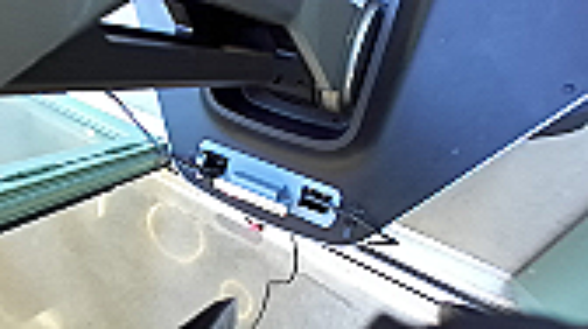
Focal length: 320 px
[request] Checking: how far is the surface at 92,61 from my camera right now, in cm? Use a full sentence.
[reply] The distance between the lens and the surface at 92,61 is 11.7cm.
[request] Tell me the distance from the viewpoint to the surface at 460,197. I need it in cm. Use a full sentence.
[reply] The surface at 460,197 appears at a camera distance of 61.4cm.
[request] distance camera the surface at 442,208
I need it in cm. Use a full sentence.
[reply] The range from the camera to the surface at 442,208 is 63.6cm.
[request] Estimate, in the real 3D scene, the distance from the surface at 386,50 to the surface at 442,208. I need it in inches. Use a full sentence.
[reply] The direct distance between the surface at 386,50 and the surface at 442,208 works out to 16.3in.
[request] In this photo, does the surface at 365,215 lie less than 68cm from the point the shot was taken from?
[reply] yes
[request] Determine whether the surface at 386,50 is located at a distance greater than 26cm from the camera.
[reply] yes
